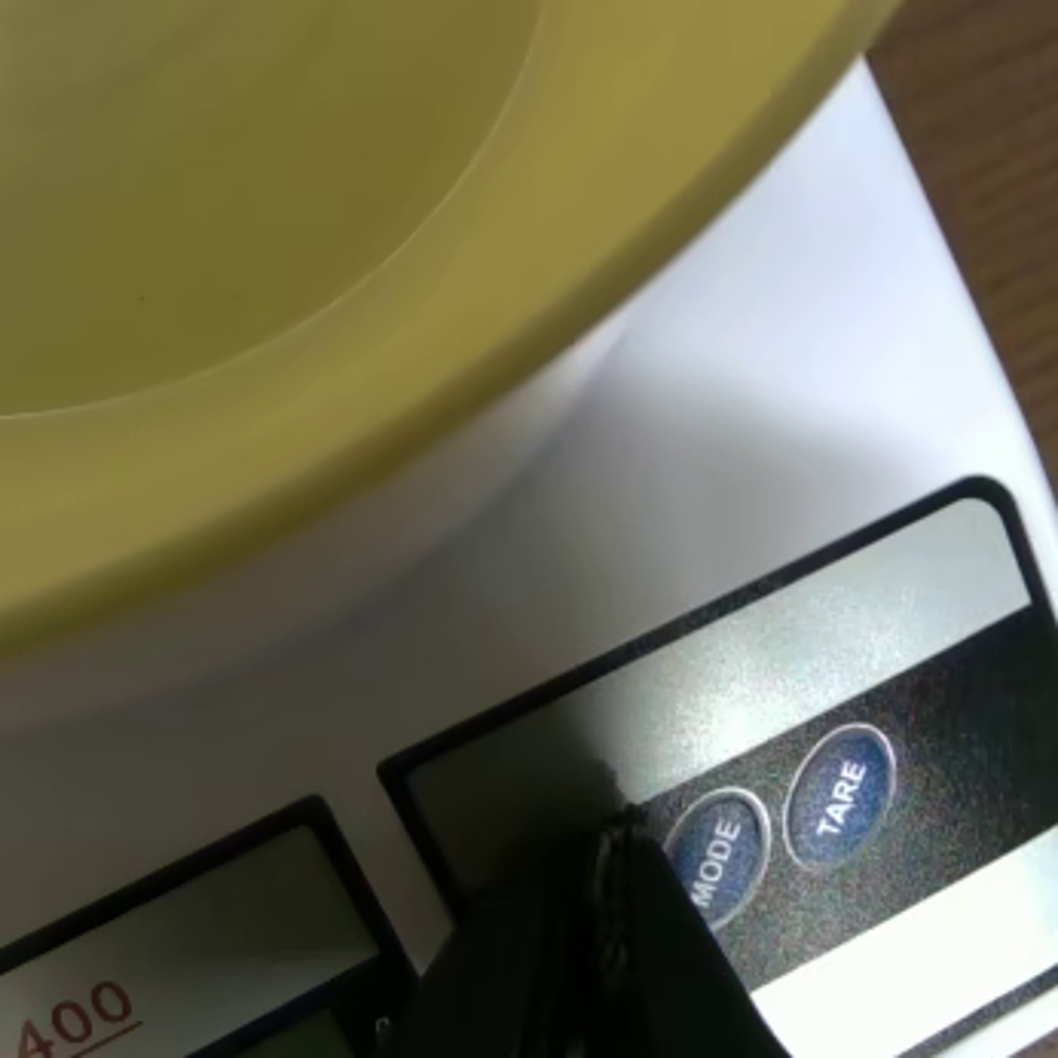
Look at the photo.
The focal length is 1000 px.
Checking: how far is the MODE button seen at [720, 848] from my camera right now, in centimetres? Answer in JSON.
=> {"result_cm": 9.8}
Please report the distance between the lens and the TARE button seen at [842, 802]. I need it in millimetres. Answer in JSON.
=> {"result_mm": 100}
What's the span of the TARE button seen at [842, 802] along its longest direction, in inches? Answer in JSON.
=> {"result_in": 0.6}
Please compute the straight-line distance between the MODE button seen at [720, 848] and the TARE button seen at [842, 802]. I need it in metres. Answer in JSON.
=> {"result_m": 0.013}
